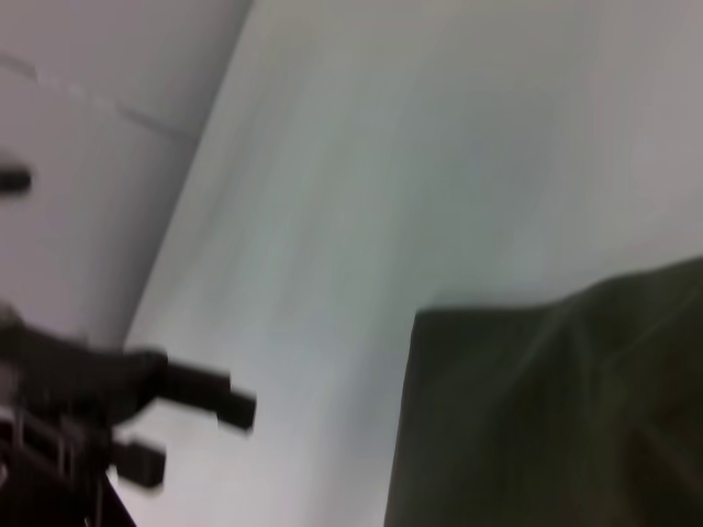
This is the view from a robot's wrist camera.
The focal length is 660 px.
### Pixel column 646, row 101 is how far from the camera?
approximately 35.3 centimeters

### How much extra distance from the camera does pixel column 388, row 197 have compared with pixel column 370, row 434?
approximately 7.1 centimeters

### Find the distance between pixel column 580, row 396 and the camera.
approximately 31.7 centimeters

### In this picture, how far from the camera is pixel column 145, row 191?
approximately 89.6 centimeters

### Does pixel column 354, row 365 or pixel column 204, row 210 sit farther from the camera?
pixel column 204, row 210

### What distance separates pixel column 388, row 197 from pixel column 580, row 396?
approximately 23.3 centimeters

